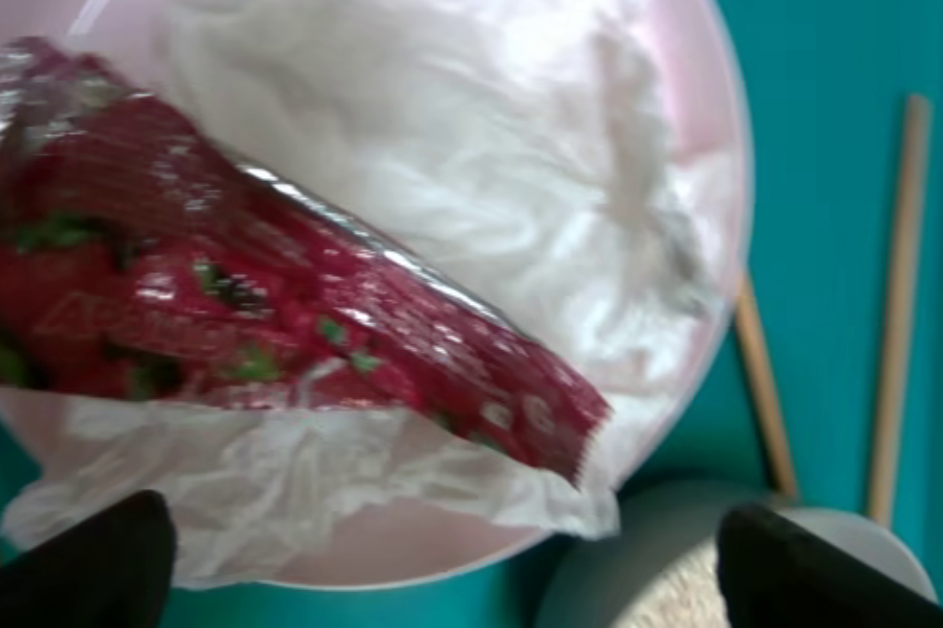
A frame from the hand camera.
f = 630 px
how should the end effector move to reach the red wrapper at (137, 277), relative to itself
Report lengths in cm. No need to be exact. Left 5 centimetres, then up 3 centimetres, then forward 3 centimetres.
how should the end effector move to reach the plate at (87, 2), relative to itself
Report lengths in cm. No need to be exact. Left 8 centimetres, then up 7 centimetres, then forward 7 centimetres.
